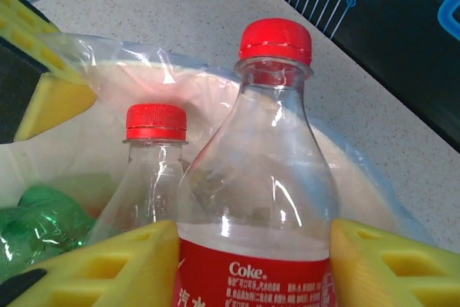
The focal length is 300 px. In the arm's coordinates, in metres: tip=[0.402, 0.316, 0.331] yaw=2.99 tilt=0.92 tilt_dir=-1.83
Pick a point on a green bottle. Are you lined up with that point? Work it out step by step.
Green bottle: at (49, 225)
Going straight down, the gripper lands at: (252, 236)
Offset right in the picture ≈ -0.111 m
Offset up in the picture ≈ 0.015 m
Picture right, in the arm's axes = (cos(yaw), sin(yaw)) = (cos(2.99), sin(2.99)) = (-0.989, 0.151)
Picture up, in the arm's axes = (-sin(yaw), cos(yaw)) = (-0.151, -0.989)
Move = offset right × picture right + offset up × picture up = -0.111 × (-0.989, 0.151) + 0.015 × (-0.151, -0.989) = (0.108, -0.032) m
Goal = tip + move = (0.402, 0.316) + (0.108, -0.032) = (0.510, 0.284) m
Distance to move = √(0.108² + (-0.032)²) = 0.113 m
Lined up (within 0.02 m)? 0.113 ≥ 0.02, so no
